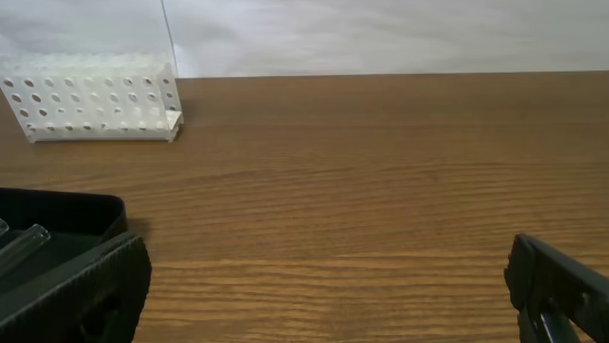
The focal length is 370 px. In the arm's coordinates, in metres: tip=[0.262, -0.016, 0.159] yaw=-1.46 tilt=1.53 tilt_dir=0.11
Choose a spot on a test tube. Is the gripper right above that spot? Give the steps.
Test tube: pixel (13, 253)
Where the gripper would land: below the image
Error right in the image: about -0.265 m
Error up in the image: about 0.143 m
Image right, in the arm's axes = (cos(yaw), sin(yaw)) = (cos(-1.46), sin(-1.46)) = (0.111, -0.994)
Image up, in the arm's axes = (-sin(yaw), cos(yaw)) = (0.994, 0.111)
Move = error right * image right + error up * image up = -0.265 * (0.111, -0.994) + 0.143 * (0.994, 0.111) = (0.113, 0.279) m
Goal = tip + move = (0.262, -0.016) + (0.113, 0.279) = (0.375, 0.263) m
Distance to move = sqrt(0.113^2 + 0.279^2) = 0.301 m
Lined up (within 0.02 m)? 0.301 >= 0.02, so no
